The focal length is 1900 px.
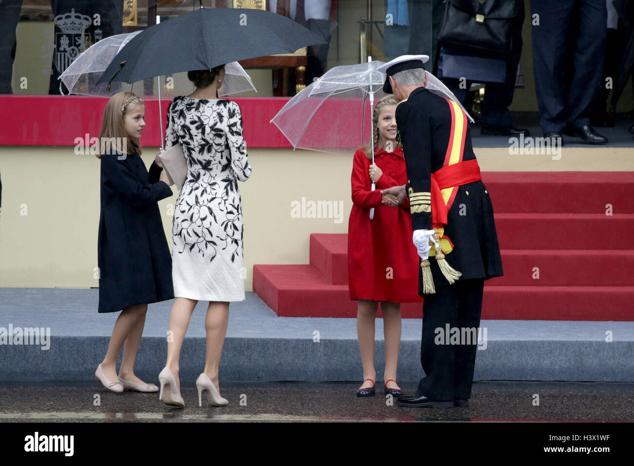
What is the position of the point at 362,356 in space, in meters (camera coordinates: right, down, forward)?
(0.26, 0.70, 10.79)

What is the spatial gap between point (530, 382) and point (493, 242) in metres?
1.96

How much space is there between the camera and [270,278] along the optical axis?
14.4 meters

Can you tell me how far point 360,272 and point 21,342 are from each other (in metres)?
2.26

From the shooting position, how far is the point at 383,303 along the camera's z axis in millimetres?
10766

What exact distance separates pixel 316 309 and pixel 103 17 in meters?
4.13

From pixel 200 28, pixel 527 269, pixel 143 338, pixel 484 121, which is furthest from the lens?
pixel 484 121

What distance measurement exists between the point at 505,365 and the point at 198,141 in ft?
9.69

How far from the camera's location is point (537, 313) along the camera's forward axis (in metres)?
13.2

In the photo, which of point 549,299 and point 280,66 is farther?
point 280,66

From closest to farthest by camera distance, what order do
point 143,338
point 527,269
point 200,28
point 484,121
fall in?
1. point 200,28
2. point 143,338
3. point 527,269
4. point 484,121

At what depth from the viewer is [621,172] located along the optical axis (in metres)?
16.5

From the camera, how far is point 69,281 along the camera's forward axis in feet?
52.4

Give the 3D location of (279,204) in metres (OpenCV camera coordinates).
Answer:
(-0.31, -0.24, 15.91)

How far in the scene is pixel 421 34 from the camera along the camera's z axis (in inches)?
659

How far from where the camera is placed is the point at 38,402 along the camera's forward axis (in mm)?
10352

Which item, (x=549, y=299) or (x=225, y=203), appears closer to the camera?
(x=225, y=203)

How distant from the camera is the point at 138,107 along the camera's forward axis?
10.4 metres

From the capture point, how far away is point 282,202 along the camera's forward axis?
1591 centimetres

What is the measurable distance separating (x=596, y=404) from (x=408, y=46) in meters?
6.61

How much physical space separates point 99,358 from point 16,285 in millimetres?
4546

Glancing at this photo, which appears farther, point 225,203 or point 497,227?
point 497,227

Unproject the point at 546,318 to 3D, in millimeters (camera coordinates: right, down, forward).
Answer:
(1595, 594, 13203)
